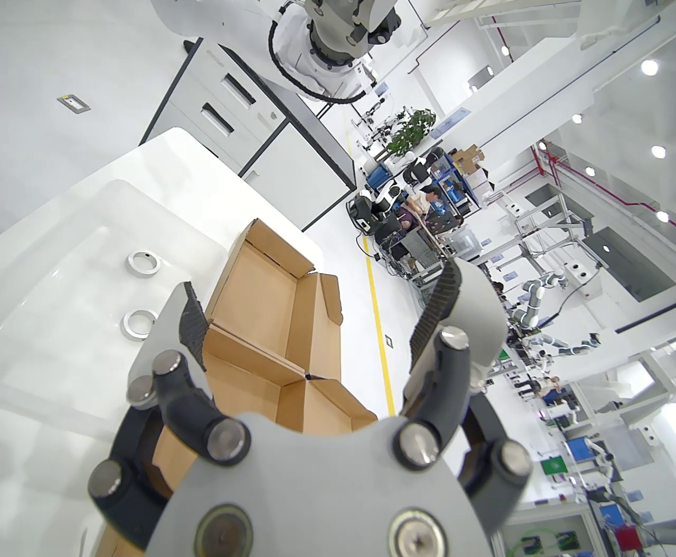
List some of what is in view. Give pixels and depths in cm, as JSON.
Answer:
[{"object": "boxes", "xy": [264, 306], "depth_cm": 58.8}]

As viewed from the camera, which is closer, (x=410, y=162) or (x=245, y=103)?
(x=245, y=103)

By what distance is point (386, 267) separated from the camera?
12.765 ft

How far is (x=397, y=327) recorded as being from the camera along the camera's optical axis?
9.923 feet

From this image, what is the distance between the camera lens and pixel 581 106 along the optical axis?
3.818 m

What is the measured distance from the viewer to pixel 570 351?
13.209 ft

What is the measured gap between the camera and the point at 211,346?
0.413 m

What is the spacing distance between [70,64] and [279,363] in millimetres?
2570

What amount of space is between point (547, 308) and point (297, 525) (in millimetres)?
6057

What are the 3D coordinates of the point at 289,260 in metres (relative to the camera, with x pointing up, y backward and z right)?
(0.022, -0.702, -0.107)

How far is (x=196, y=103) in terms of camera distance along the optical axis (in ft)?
2.988

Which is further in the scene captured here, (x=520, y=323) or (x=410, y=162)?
(x=410, y=162)

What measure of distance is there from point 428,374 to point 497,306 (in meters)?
0.034

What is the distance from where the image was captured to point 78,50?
5.517ft

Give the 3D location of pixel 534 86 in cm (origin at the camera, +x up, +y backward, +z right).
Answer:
(287.8, -370.2, 326.0)

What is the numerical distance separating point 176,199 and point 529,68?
18.117 ft

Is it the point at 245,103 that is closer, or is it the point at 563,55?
the point at 245,103

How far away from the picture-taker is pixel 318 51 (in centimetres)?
28.5
